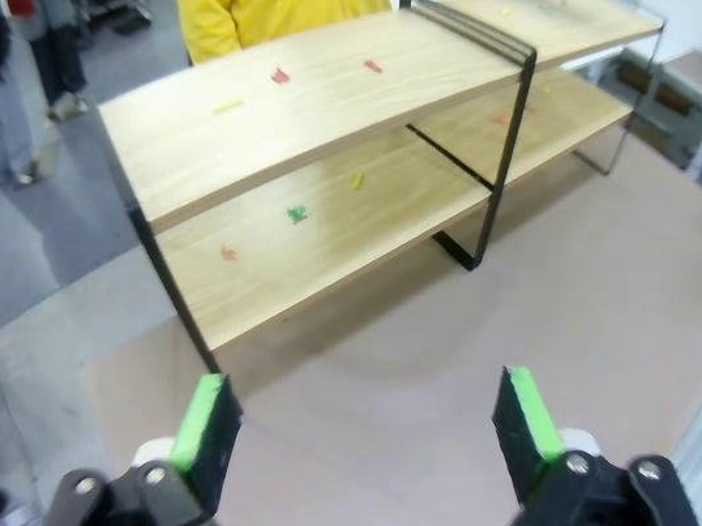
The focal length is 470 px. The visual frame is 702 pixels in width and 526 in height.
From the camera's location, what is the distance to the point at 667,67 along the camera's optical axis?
4.585 ft

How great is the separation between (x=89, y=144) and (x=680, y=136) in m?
3.402

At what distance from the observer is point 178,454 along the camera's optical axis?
0.348ft

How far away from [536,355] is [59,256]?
193.3 centimetres

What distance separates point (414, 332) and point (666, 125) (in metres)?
2.618

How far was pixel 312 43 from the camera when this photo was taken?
47.4 centimetres

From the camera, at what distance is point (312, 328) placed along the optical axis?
0.651 metres

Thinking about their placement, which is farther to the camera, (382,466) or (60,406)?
(60,406)

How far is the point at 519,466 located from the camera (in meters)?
0.117

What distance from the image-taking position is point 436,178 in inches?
23.94

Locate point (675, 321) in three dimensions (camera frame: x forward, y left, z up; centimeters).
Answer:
(63.9, -52.6, -9.7)

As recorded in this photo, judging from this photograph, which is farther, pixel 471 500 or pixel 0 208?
pixel 0 208

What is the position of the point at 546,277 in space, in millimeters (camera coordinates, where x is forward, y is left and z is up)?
(701, -306, -23)

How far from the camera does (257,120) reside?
38.1 cm

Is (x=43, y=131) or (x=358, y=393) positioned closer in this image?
(x=358, y=393)

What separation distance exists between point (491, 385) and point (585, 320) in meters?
0.192

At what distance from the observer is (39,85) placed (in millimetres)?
2805

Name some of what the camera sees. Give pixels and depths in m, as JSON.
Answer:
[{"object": "shelves", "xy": [330, 95], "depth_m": 0.406}]
